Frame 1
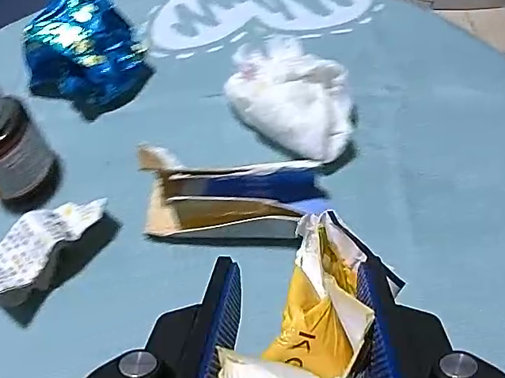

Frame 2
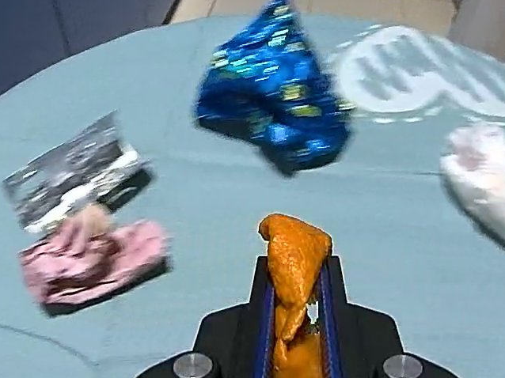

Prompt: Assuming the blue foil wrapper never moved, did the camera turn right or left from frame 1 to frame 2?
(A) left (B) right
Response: A

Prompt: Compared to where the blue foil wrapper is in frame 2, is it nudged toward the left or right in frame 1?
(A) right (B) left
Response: B

